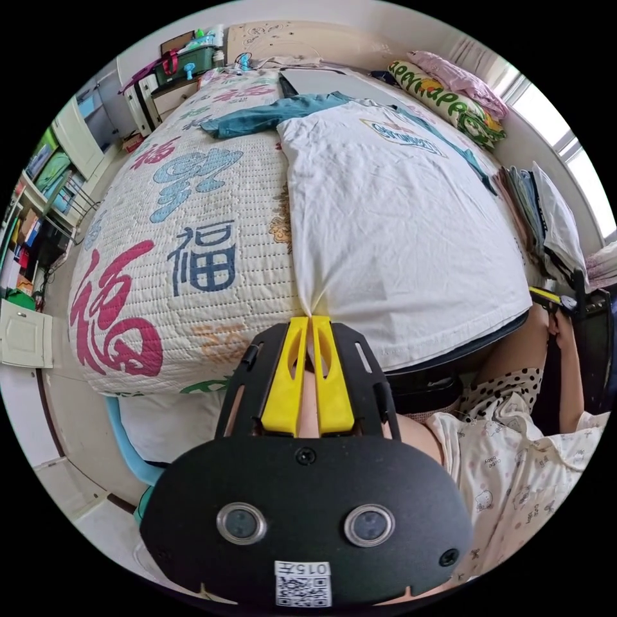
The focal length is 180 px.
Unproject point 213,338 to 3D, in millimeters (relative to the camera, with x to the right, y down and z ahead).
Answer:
(-239, 57, 413)

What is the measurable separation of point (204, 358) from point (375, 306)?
0.458 meters

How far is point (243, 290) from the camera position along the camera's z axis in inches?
15.87

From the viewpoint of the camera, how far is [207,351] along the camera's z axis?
424 millimetres

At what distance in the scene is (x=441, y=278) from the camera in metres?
0.439

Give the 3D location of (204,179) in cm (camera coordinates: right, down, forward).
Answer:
(-37.0, -47.8, 46.8)

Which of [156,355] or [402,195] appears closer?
[156,355]

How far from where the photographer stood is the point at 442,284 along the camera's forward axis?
436 millimetres

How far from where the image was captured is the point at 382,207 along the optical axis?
464 millimetres

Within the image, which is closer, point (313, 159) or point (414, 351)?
point (414, 351)

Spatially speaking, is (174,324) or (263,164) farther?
(263,164)

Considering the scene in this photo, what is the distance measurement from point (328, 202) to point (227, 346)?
472 millimetres

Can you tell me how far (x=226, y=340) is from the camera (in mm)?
422

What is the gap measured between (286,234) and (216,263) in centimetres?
19.3

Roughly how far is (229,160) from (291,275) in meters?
0.558

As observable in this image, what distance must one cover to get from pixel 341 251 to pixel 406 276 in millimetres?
181

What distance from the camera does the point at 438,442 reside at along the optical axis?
1.911 ft

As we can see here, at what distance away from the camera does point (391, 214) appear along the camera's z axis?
18.20 inches

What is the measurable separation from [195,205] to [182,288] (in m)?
0.294

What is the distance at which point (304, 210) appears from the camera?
1.424 feet

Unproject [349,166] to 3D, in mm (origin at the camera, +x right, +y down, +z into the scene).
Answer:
(139, -513, 492)
